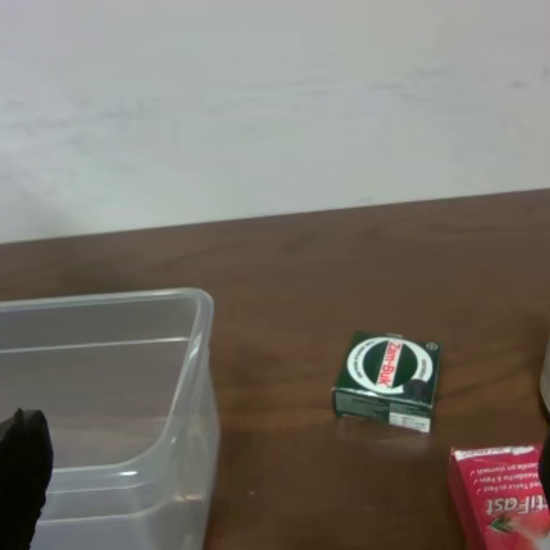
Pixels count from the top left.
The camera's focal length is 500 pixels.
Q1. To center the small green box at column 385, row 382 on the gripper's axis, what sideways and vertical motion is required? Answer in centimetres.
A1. 5.6 right, then 12.3 down

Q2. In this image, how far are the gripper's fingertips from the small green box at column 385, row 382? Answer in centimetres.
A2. 23.1

